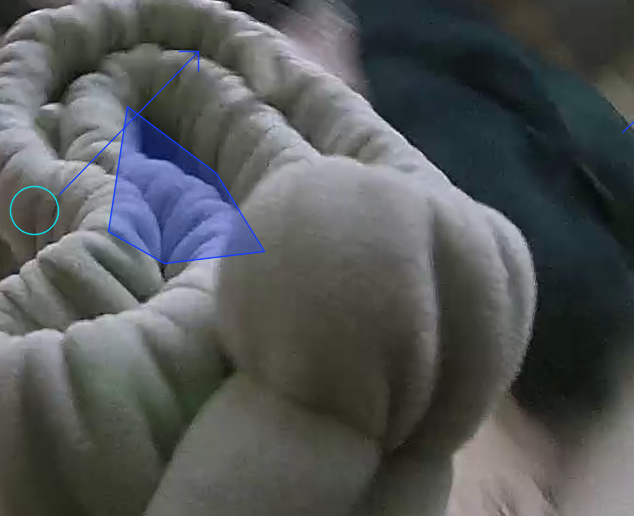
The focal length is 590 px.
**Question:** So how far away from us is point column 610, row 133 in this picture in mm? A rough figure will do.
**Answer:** 893 millimeters.

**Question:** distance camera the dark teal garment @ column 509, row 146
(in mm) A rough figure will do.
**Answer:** 762 millimeters.

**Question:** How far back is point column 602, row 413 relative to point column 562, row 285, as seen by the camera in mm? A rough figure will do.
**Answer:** 181 millimeters.

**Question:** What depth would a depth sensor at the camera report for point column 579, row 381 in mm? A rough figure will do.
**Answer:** 839 millimeters.

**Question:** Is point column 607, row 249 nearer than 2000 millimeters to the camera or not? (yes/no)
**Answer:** Yes.

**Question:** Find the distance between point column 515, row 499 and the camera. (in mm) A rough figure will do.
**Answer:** 750 millimeters.

